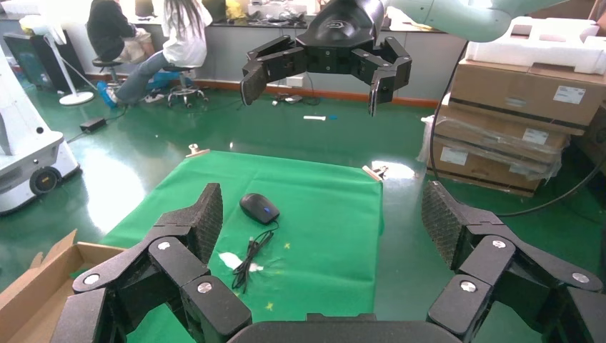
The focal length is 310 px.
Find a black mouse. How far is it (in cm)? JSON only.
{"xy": [259, 207], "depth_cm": 71.7}
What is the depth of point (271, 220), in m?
0.713
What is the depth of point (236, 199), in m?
0.784
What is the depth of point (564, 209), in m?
1.749
